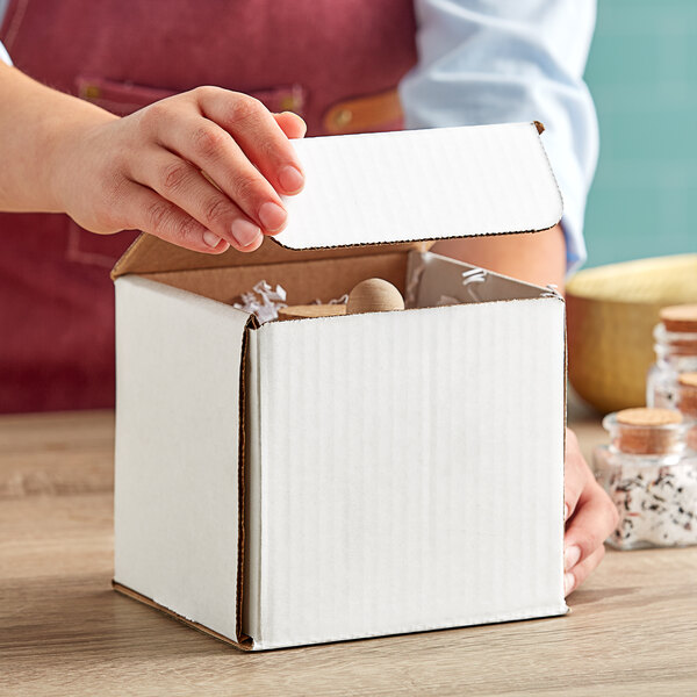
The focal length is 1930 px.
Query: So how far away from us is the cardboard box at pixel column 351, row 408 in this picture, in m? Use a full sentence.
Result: The camera is separated from the cardboard box at pixel column 351, row 408 by 0.790 metres.
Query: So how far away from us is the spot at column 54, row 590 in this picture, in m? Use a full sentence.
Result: The camera is separated from the spot at column 54, row 590 by 0.883 metres.
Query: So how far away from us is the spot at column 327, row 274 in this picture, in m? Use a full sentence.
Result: The camera is separated from the spot at column 327, row 274 by 0.935 metres.
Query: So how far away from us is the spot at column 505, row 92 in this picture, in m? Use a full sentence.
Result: The camera is separated from the spot at column 505, row 92 by 1.182 metres.
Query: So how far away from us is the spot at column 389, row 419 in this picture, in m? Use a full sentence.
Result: The camera is separated from the spot at column 389, row 419 by 0.797 metres.
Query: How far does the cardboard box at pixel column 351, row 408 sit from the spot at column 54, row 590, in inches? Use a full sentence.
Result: The spot at column 54, row 590 and the cardboard box at pixel column 351, row 408 sit about 7.3 inches from each other.
